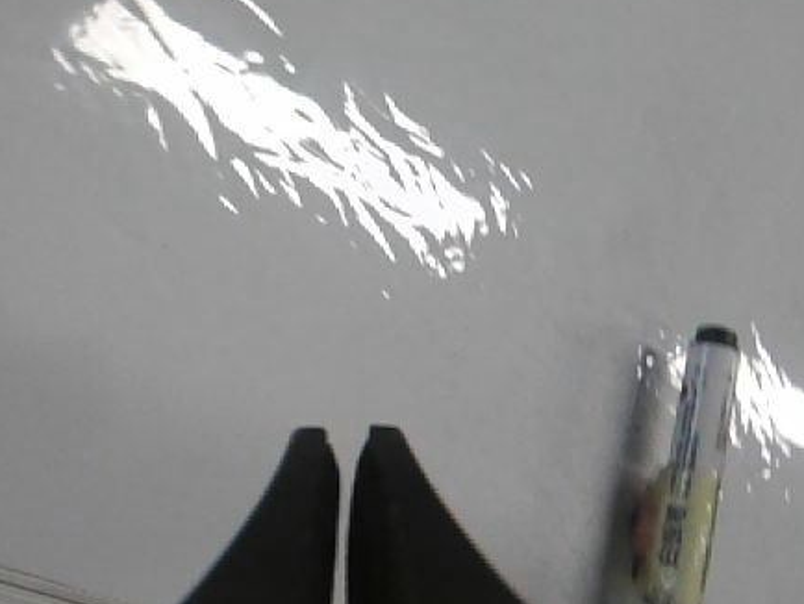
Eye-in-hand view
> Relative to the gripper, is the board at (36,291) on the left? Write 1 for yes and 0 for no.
1
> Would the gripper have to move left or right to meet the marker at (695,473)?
right
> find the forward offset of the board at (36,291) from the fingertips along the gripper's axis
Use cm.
8.9
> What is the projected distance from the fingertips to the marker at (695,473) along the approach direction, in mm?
140
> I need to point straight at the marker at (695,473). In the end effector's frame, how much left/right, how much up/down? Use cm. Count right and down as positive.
10.8, 9.6
